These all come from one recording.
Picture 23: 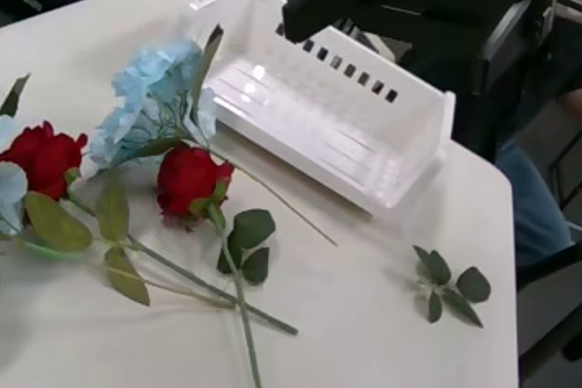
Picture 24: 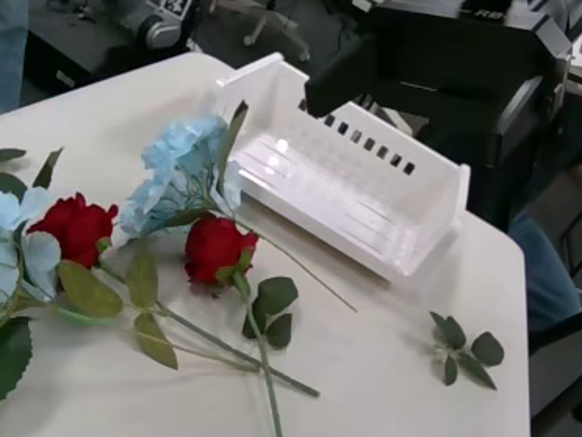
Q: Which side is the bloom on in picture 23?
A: left
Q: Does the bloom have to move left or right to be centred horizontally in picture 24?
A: right
